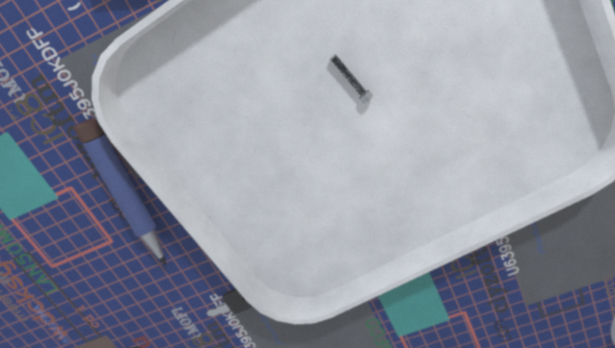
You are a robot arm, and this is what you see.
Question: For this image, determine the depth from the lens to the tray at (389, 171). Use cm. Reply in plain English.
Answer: About 35.3 centimetres from the camera.

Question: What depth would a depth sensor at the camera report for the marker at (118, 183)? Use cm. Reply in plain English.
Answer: About 35.3 centimetres.

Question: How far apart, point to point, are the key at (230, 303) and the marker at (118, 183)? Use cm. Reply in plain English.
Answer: I get 14.2 centimetres.

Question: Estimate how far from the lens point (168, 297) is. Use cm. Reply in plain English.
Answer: I'd say 41.4 centimetres.

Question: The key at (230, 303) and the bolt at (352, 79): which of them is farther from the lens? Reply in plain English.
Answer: The farther one is the key.

